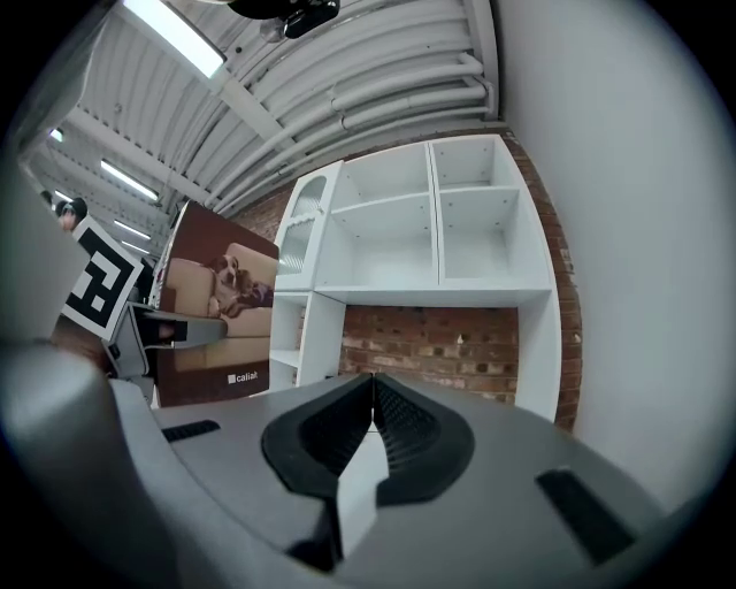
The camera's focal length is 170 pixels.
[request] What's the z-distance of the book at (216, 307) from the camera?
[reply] 167 millimetres
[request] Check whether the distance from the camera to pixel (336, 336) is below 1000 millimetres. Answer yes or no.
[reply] Yes
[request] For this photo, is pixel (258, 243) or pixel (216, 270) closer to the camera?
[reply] Pixel (216, 270)
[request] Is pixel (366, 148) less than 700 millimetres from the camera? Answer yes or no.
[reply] No
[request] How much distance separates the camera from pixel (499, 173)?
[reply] 508 millimetres
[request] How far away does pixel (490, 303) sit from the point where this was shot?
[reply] 495 millimetres
